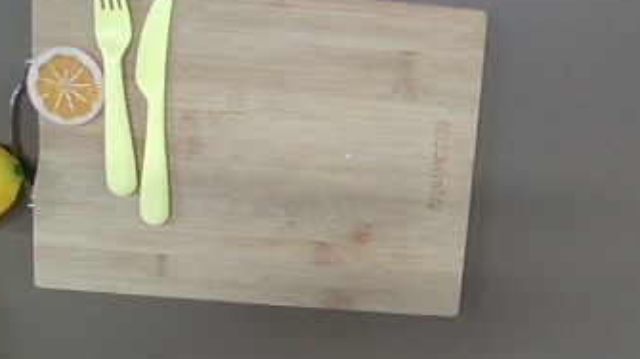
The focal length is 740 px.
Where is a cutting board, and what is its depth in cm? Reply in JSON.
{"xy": [323, 115], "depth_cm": 55.1}
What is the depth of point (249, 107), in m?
0.548
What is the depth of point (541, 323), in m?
0.596
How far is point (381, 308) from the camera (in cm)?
57.8
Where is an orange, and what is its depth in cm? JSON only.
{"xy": [65, 83], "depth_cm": 53.7}
